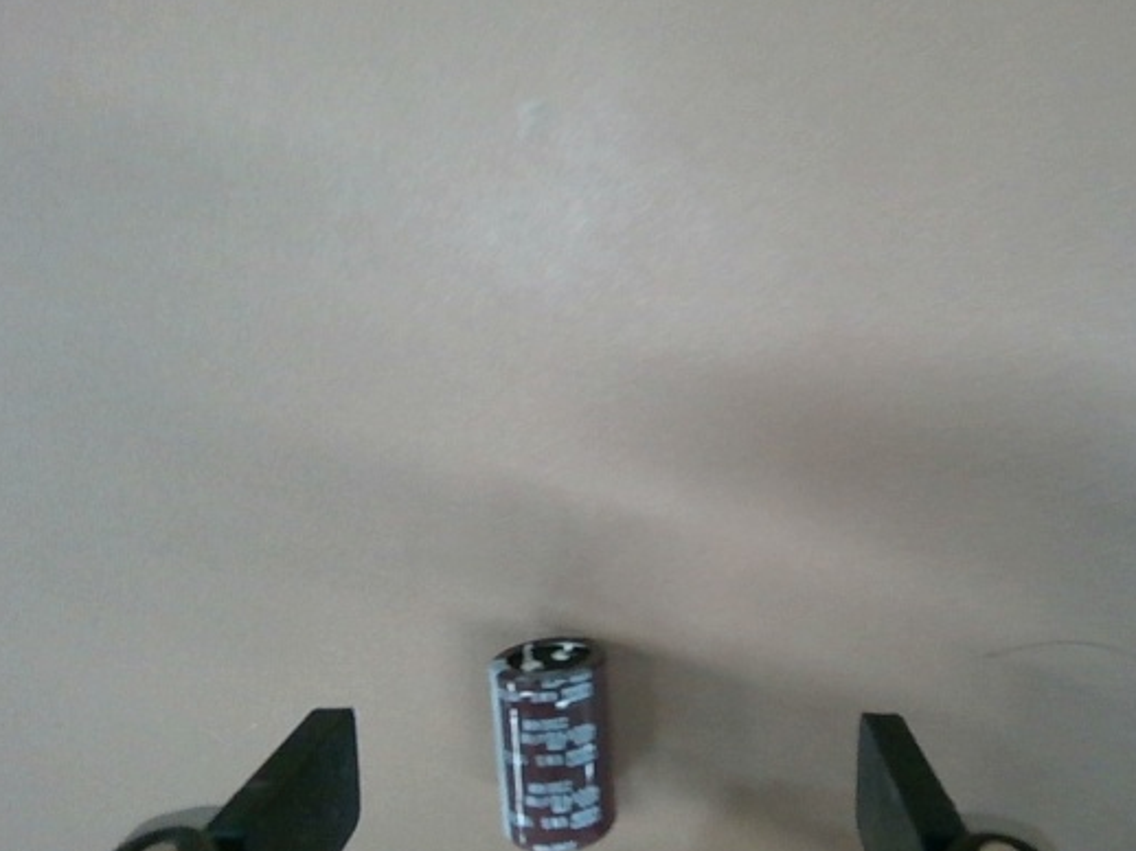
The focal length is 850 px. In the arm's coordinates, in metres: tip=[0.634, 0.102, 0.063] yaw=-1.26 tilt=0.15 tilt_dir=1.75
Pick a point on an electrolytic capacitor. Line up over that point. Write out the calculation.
Electrolytic capacitor: pixel (549, 681)
Going straight down, the gripper lands at: (658, 650)
Error right in the picture ≈ -0.023 m
Error up in the picture ≈ -0.001 m
Picture right, in the arm's axes = (cos(yaw), sin(yaw)) = (cos(-1.26), sin(-1.26)) = (0.306, -0.952)
Picture up, in the arm's axes = (-sin(yaw), cos(yaw)) = (0.952, 0.306)
Move = error right × picture right + error up × picture up = -0.023 × (0.306, -0.952) + (-0.001) × (0.952, 0.306) = (-0.008, 0.022) m
Goal = tip + move = (0.634, 0.102) + (-0.008, 0.022) = (0.626, 0.124) m
Length of the move = √((-0.008)² + 0.022²) = 0.023 m
Lined up to begin with (within 0.02 m)? 0.023 ≥ 0.02, so no
